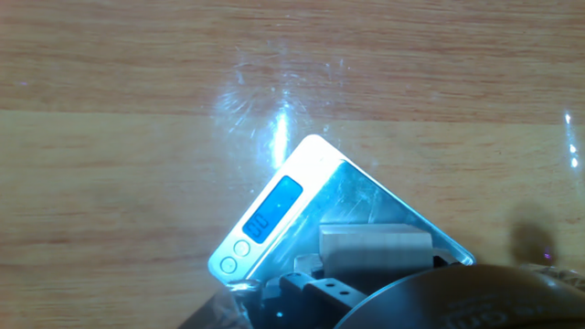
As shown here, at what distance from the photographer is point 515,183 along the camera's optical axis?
259 millimetres

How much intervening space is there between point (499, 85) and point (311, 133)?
12.3 cm

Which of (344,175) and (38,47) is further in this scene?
(38,47)

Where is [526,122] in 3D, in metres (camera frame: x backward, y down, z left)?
(-0.261, -0.029, -0.144)

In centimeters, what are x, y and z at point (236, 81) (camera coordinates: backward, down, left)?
(-26.9, -5.6, 4.0)

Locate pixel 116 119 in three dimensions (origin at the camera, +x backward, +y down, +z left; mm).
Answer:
(-269, -31, 118)

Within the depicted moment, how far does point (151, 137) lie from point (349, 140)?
12.8cm

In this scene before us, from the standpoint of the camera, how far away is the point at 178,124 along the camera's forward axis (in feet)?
0.878

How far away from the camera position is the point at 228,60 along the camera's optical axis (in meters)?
0.270

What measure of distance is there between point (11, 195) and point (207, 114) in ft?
0.448

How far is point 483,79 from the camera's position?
26.4 centimetres

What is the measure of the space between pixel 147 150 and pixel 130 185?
0.083ft

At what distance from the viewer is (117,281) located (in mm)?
261

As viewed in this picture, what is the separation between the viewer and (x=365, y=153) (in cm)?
26.3

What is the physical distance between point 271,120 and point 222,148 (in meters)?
0.037

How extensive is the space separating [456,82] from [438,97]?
15 mm

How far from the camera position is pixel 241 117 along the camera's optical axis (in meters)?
0.267

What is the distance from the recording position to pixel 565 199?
0.843 ft

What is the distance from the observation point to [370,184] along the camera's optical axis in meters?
0.246

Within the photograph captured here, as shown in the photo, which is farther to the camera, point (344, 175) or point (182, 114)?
point (182, 114)
